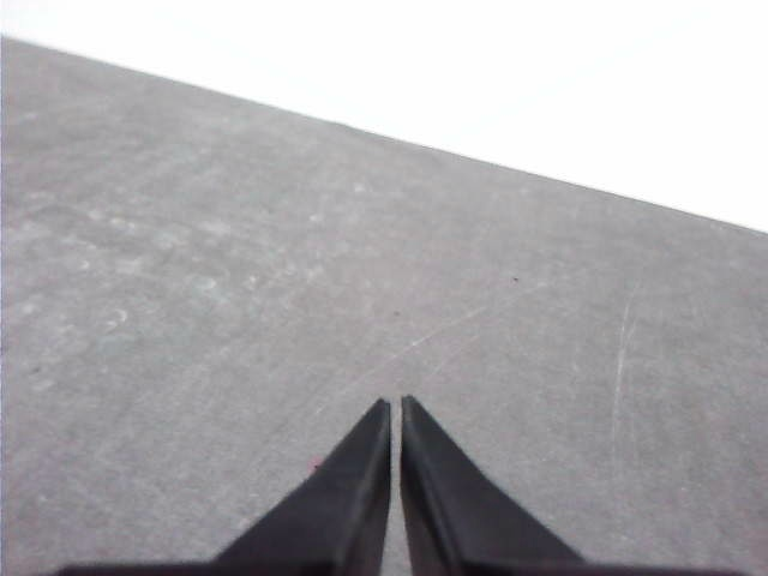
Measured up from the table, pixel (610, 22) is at 19 cm.
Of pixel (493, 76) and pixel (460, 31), pixel (493, 76) is lower.
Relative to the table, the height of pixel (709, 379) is 0 cm.
